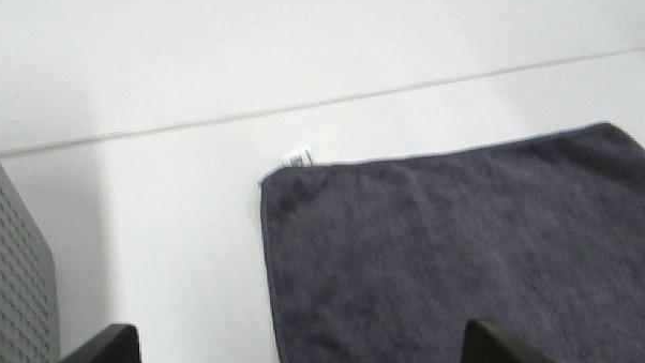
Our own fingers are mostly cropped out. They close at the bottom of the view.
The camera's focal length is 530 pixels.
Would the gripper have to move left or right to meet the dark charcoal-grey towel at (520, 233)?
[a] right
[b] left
a
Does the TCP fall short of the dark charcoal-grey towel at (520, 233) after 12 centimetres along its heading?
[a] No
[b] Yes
b
